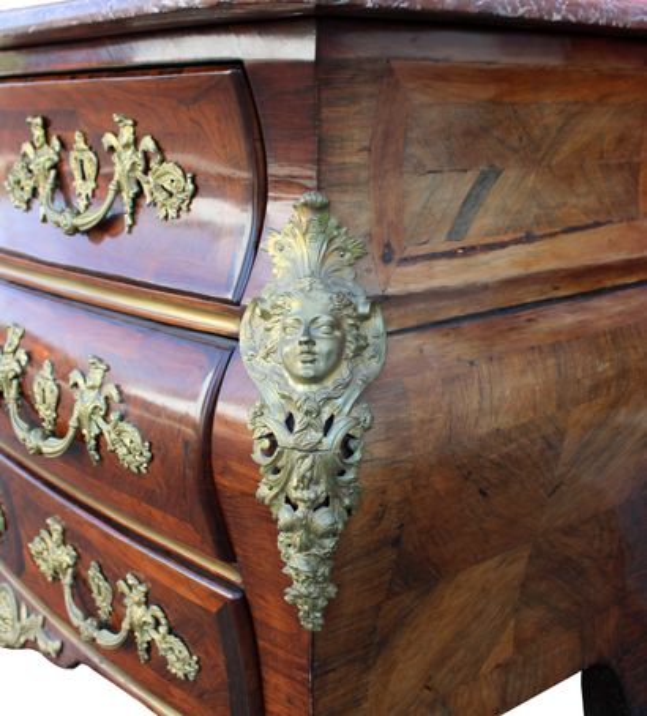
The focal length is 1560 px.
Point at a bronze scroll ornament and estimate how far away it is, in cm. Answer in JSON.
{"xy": [86, 174], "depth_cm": 137.2}
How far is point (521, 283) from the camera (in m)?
1.28
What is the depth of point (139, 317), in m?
1.33
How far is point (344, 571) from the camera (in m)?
1.18
